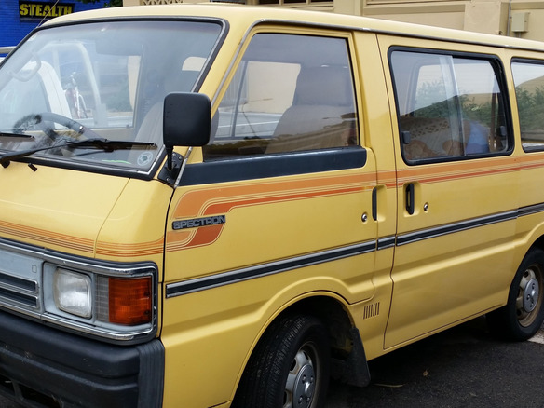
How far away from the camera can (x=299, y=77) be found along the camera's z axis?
3.62m

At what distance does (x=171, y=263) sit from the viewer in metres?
2.86

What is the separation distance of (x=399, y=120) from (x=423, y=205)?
50 centimetres

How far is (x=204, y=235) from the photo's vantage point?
2.98m

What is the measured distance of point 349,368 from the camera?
392 cm

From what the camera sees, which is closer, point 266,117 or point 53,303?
point 53,303

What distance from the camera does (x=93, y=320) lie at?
2.81 metres

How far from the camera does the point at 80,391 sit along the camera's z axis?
9.19 feet

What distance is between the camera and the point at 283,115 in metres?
3.53

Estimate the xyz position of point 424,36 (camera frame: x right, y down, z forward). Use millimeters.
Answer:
(875, -961, 4238)

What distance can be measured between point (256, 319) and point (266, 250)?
0.31 meters

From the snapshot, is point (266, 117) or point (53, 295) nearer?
point (53, 295)

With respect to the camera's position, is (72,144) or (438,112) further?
(438,112)

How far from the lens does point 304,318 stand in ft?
11.7

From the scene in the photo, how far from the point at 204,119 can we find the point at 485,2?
1486cm

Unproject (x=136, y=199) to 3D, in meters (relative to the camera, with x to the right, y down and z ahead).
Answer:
(-0.52, -0.02, 2.80)

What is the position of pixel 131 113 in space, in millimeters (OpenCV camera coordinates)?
(-633, -410, 3291)

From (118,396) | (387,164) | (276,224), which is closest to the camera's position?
(118,396)

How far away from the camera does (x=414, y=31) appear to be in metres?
4.17

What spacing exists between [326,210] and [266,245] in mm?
435

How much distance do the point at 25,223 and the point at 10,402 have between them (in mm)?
1622

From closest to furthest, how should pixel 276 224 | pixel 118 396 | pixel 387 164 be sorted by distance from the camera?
pixel 118 396
pixel 276 224
pixel 387 164

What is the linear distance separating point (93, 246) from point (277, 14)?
55.5 inches
